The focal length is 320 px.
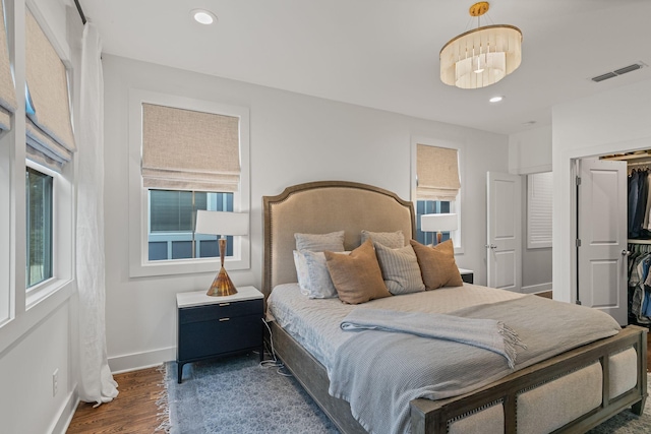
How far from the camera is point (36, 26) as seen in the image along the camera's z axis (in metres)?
1.76

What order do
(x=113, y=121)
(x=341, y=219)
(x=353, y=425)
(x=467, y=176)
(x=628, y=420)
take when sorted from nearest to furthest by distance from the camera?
(x=353, y=425) → (x=628, y=420) → (x=113, y=121) → (x=341, y=219) → (x=467, y=176)

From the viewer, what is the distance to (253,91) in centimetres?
331

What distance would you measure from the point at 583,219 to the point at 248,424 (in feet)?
13.9

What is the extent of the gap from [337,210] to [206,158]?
1462mm

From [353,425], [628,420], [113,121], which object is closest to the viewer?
[353,425]

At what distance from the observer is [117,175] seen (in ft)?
9.07

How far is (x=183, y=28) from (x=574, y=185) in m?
4.43

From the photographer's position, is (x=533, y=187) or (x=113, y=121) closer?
(x=113, y=121)

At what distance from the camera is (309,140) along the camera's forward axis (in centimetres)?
361

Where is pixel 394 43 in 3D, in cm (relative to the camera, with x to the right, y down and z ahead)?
(55, -139, 254)

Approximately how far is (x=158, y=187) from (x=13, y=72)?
157 cm

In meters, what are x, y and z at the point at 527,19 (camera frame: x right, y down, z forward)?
(1.42, -1.39, 2.24)

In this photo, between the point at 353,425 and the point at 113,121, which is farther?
the point at 113,121

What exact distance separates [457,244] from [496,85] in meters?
2.26

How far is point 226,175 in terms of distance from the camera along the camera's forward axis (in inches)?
124

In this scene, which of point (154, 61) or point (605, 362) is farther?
point (154, 61)

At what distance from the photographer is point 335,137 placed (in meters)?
3.77

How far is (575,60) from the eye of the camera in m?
2.82

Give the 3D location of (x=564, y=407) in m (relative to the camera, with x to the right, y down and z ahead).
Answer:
(1.23, 0.98, 1.65)

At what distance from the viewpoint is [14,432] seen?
1.40 metres

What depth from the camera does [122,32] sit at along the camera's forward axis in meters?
2.42

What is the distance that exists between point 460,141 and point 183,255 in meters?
4.05
